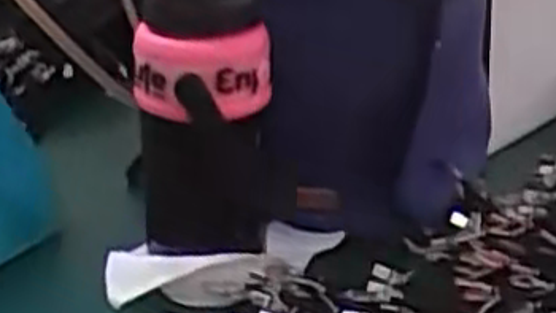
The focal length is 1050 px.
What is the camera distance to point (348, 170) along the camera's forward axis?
790 millimetres

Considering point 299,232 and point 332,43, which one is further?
point 299,232

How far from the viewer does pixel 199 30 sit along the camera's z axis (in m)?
0.619

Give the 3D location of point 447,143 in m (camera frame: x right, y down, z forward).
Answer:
(0.132, -0.010, 0.817)

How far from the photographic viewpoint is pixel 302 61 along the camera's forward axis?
0.680 m

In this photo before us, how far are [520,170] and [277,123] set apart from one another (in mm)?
202

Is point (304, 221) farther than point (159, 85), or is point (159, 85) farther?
point (304, 221)

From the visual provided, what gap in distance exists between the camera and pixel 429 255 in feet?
2.366

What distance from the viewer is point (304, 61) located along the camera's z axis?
0.679 m

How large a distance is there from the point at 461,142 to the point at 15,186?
34.2cm

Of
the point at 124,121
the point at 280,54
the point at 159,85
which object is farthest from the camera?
the point at 124,121

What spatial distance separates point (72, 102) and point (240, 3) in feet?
1.346

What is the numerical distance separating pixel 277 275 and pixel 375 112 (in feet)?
0.407

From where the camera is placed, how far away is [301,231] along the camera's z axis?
75.4 centimetres

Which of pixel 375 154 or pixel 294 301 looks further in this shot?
pixel 375 154

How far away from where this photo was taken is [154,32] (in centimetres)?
60.8

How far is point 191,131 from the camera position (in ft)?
2.054

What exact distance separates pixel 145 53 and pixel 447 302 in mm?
242

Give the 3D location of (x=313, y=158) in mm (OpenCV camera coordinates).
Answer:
(27, 1, 802)

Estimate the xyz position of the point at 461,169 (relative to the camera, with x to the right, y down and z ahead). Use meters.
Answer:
(0.145, 0.010, 0.831)

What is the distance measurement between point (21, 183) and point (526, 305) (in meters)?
0.347

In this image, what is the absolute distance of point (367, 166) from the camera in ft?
2.526

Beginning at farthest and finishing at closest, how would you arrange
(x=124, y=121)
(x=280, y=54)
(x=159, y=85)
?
1. (x=124, y=121)
2. (x=280, y=54)
3. (x=159, y=85)
